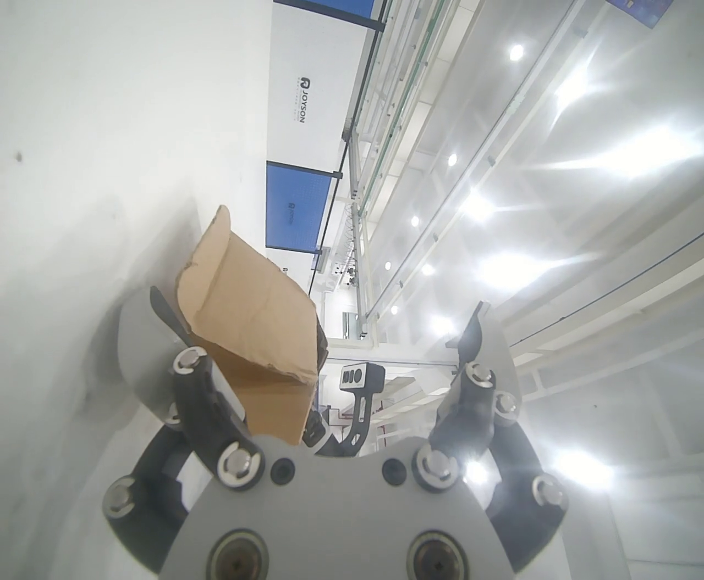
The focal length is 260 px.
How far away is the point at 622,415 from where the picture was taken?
342.2cm

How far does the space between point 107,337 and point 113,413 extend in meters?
0.030

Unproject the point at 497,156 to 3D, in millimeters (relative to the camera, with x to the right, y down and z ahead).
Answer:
(2279, -1959, 3758)

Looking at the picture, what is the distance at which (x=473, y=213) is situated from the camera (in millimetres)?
4621

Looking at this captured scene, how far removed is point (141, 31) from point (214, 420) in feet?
0.422

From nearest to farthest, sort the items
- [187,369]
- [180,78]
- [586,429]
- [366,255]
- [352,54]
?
[187,369] < [180,78] < [352,54] < [586,429] < [366,255]

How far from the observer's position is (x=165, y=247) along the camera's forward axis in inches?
4.91

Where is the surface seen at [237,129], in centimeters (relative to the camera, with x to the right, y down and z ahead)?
(-9.8, -15.0, 24.2)

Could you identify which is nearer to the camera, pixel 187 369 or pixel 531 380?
pixel 187 369

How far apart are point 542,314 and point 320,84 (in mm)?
4650

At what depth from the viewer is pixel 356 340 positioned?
6.329 m

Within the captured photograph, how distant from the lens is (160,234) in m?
0.118

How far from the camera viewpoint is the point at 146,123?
0.094 m

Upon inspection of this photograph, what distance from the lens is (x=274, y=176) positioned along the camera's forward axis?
3.053 metres

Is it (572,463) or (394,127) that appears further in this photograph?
(394,127)

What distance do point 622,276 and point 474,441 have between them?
515.7 cm

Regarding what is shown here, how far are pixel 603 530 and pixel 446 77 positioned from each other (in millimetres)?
7636

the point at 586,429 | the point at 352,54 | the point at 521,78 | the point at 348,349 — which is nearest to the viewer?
the point at 352,54

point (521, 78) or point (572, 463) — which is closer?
point (521, 78)

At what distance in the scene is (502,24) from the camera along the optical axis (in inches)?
134.16

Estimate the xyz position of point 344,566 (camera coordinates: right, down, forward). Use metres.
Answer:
(0.000, 0.050, 0.044)

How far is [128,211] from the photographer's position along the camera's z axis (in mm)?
91

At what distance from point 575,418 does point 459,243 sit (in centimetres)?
345.2
